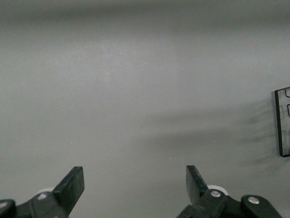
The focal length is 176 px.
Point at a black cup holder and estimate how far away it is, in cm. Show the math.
Position in the image: (282, 122)
Opposite edges: (281, 88), (281, 157)
Apparent size = 157 - 88 = 69 px
Actual size ≈ 22.6 cm
Distance from the camera = focal length × actual size / apparent size = 176 × 22.6 / 69 = 57.6 cm
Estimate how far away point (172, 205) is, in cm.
60.9
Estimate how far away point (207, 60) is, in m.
0.53
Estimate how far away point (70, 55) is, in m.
0.52
